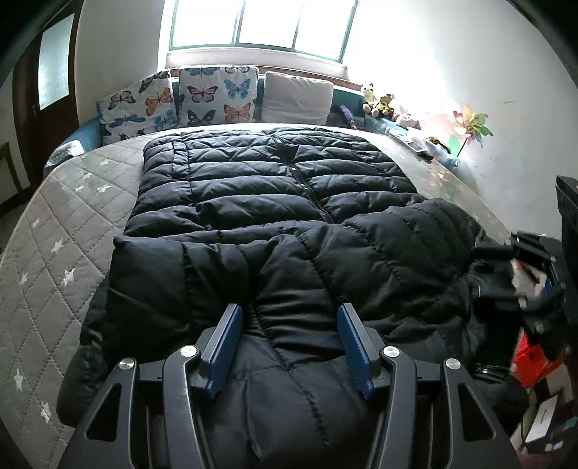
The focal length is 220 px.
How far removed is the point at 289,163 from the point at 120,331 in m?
0.351

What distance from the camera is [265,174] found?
309 mm

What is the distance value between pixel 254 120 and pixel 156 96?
91.6 centimetres

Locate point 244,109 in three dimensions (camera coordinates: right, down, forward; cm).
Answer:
(-39.1, -121.5, 163.6)

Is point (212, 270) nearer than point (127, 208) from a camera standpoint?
Yes

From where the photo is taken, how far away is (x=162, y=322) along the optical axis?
0.115 m

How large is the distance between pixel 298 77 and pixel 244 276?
7.330 ft

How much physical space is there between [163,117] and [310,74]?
68.79 inches

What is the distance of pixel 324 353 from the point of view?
0.412 feet

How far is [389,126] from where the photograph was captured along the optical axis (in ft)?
6.234

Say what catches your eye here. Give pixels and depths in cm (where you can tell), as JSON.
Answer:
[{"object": "grey star-quilted bed", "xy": [61, 231]}, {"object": "black puffer jacket", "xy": [274, 201], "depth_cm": 25.6}, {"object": "bright window", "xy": [260, 25]}]

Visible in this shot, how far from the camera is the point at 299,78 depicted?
163.6cm

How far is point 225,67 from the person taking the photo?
1.348 m

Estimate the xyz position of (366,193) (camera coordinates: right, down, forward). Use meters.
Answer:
(0.118, -0.084, 0.317)

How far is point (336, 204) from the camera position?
29.4 centimetres

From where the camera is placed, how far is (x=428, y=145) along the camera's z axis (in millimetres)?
1450

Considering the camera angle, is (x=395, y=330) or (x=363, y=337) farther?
(x=395, y=330)

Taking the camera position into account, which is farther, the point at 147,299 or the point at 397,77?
the point at 397,77
